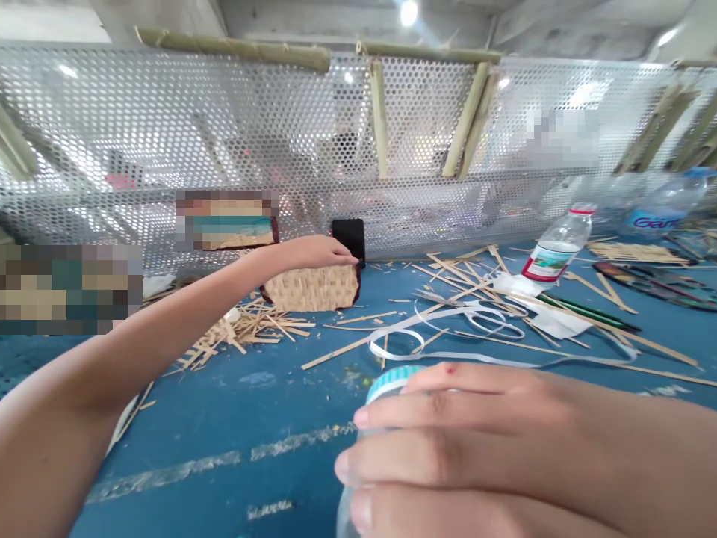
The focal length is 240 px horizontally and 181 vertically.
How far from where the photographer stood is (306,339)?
1.273ft

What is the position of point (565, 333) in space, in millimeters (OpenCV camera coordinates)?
(332, 137, 386)

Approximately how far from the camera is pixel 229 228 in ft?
1.53

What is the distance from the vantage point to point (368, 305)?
46.9 cm

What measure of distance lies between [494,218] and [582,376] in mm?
718

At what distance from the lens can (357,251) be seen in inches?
23.17

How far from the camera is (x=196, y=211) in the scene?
44.8 centimetres

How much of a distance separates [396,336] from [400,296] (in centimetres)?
12.3

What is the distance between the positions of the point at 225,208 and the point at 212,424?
0.46m

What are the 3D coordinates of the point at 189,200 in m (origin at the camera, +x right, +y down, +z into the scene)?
(-0.323, -0.173, 0.445)

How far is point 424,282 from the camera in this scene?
1.760 ft

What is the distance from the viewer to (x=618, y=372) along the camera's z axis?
0.33 meters

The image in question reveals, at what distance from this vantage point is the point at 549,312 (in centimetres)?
41.9

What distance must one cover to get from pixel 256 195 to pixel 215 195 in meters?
0.08

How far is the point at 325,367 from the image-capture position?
1.105ft

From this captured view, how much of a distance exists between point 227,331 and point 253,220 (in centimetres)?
28.8

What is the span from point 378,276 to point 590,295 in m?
0.43

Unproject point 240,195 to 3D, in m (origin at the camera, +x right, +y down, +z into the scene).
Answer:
(-0.240, -0.196, 0.477)
